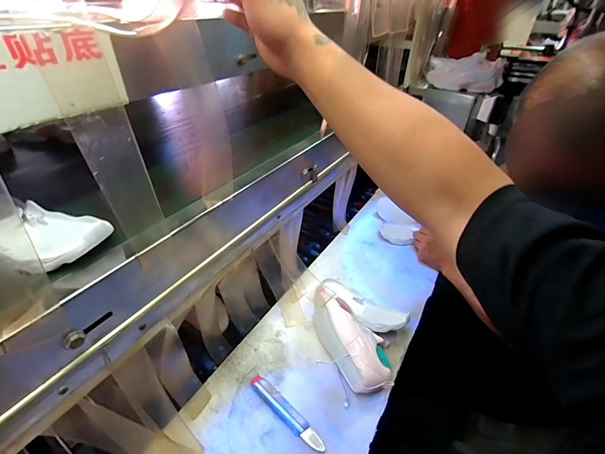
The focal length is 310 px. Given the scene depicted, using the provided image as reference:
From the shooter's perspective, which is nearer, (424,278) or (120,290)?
(120,290)

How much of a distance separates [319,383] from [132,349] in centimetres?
33.3

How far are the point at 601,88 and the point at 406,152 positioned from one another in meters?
0.357

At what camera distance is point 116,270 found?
36.3 centimetres

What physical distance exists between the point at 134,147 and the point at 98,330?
0.219 metres

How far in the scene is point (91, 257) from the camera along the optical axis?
0.365 meters

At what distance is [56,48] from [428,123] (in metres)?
0.390

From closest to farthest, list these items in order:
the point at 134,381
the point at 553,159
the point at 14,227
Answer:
the point at 14,227, the point at 134,381, the point at 553,159

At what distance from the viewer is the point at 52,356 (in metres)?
0.331

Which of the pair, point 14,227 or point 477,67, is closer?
point 14,227

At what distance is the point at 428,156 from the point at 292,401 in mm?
475

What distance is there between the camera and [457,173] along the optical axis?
279 mm

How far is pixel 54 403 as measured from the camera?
13.53 inches

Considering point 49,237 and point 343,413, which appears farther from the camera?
point 343,413

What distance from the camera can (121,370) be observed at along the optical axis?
0.397 meters

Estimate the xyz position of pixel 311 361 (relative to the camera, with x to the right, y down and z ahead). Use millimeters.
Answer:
(18, 266, 603)

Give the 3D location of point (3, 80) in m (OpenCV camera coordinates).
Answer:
(-0.290, -0.142, 0.297)

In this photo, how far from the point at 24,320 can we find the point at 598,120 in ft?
2.532

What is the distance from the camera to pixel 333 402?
54.4cm

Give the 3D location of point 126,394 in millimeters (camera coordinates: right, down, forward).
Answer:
(-232, 221, 403)

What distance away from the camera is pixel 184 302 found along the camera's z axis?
1.528ft

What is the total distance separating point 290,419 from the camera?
51.2 centimetres

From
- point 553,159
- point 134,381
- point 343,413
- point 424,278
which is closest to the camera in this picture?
point 134,381
